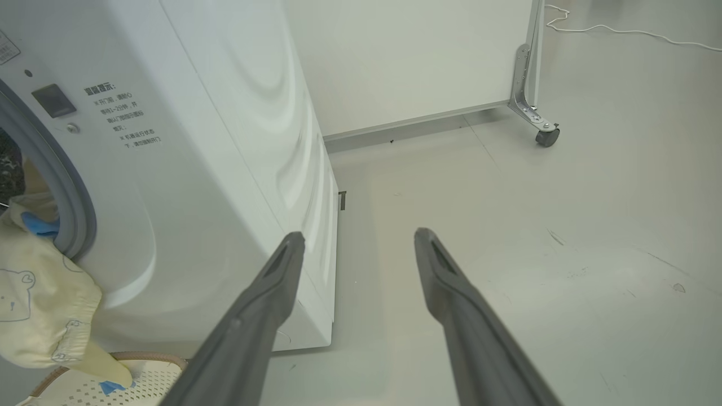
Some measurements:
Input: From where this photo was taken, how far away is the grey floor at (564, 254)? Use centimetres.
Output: I'd say 49.5 cm.
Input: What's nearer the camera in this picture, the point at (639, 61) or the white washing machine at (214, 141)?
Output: The white washing machine at (214, 141) is in front.
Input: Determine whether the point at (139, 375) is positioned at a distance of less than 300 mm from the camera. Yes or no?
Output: no
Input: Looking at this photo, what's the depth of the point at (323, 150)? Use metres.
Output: Estimated at 0.621 m.
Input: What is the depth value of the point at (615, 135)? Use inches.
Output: The depth is 26.8 in.
